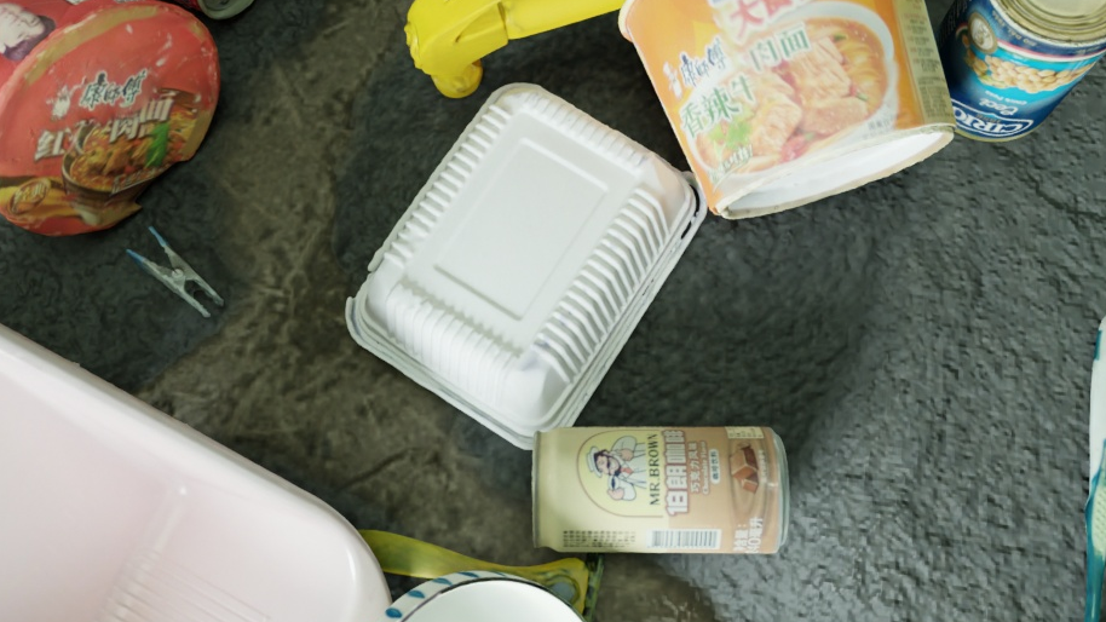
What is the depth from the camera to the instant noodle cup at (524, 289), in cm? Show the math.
Edges: (616, 130), (443, 400)
True size across the line of sight ~ 16.4 cm
Apparent size = sqrt((616 - 443)**2 + (400 - 130)**2) = 321 px
Focal length ~ 1110 px
Depth = focal length * true size / apparent size = 1110 * 16.4 / 321 = 56.7 cm
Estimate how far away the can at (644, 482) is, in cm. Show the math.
Edges: (532, 489), (788, 489)
True size across the line of sight ~ 12.1 cm
Apparent size = 788 - 532 = 256 px
Depth = focal length * true size / apparent size = 1110 * 12.1 / 256 = 52.5 cm
